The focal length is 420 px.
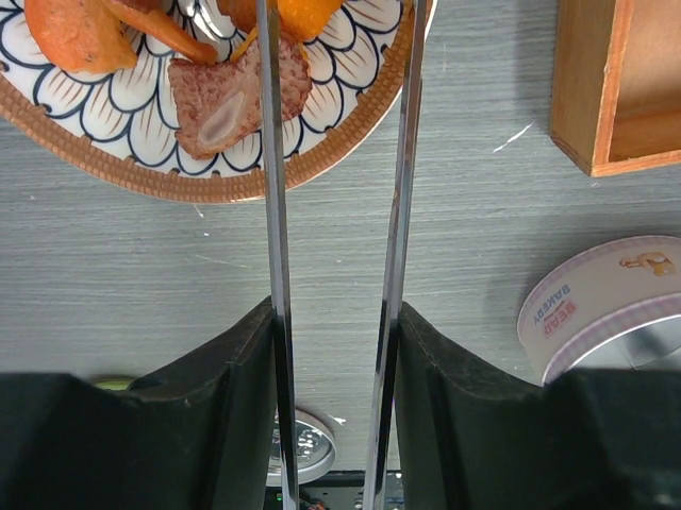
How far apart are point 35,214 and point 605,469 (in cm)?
31.3

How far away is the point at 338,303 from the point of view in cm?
30.2

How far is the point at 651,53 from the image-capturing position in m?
0.196

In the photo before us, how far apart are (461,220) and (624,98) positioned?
10.2cm

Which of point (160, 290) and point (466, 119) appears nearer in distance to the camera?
point (466, 119)

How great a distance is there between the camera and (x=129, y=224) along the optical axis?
0.263 m

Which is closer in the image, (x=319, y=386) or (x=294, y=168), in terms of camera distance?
(x=294, y=168)

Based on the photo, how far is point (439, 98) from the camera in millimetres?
214

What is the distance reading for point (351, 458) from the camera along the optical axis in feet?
1.441

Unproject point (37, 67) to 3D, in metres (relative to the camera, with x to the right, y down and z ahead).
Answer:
(-0.137, -0.085, 0.186)

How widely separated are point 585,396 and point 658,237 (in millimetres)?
289

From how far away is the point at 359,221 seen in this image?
0.260m

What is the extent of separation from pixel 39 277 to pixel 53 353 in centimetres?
8.6

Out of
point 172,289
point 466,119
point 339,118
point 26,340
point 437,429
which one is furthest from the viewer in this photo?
point 26,340

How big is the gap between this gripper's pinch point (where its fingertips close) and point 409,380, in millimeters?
57

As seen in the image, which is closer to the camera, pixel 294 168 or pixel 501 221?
pixel 294 168

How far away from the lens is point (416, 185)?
24.4 cm

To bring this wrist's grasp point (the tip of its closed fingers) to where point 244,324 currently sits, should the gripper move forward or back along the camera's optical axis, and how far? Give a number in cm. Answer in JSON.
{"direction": "back", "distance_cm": 3.7}

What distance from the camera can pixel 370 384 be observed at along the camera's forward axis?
36.0 centimetres

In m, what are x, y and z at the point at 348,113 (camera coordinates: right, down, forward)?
(0.003, -0.065, 0.190)

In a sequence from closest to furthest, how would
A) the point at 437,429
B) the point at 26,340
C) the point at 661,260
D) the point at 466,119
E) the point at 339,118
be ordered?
the point at 437,429, the point at 339,118, the point at 466,119, the point at 661,260, the point at 26,340

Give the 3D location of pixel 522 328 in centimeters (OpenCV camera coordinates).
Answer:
(13.2, 5.2, 30.1)

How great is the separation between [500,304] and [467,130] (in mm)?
137

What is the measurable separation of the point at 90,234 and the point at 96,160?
0.287 ft

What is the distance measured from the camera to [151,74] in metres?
0.199

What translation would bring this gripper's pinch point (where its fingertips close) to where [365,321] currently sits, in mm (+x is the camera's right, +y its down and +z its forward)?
(21, 32, 164)

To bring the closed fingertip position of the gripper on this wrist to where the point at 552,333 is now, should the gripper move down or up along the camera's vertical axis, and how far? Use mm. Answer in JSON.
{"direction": "down", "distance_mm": 31}
